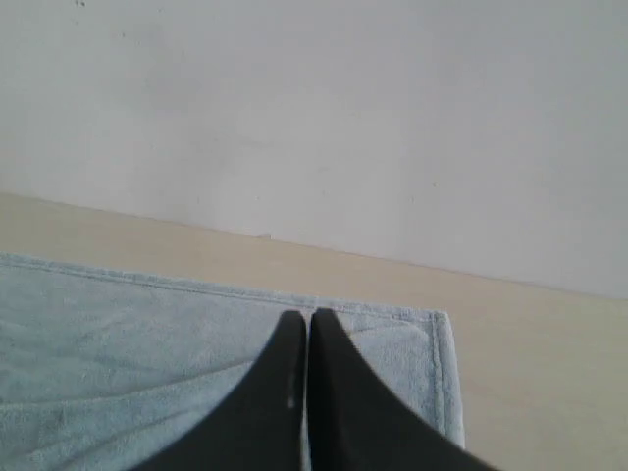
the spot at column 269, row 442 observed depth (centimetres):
6
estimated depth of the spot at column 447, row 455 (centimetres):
6
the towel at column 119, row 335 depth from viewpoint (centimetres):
49
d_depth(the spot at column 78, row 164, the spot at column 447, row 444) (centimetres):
70
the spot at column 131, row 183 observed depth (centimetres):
76
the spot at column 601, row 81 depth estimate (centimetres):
54
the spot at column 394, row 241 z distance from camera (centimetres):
70
